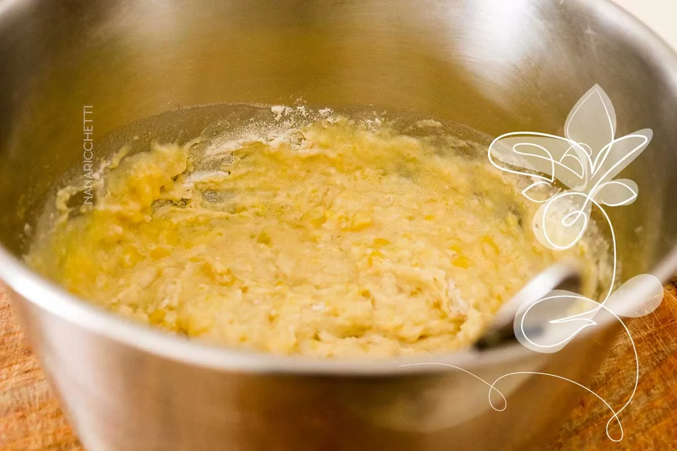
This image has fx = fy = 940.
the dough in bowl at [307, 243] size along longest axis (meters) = 0.17
